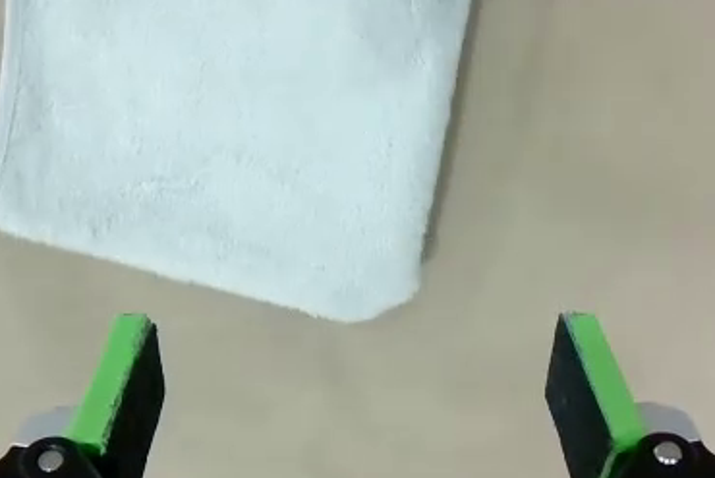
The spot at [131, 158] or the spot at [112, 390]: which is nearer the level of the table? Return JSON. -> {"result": "spot at [131, 158]"}
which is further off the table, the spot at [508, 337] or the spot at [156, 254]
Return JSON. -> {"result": "spot at [156, 254]"}
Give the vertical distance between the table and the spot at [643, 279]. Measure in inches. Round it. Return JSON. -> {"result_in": 0}
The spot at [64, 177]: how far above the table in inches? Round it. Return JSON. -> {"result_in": 1}
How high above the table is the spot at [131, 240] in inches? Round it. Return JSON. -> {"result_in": 1}
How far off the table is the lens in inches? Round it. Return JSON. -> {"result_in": 9}
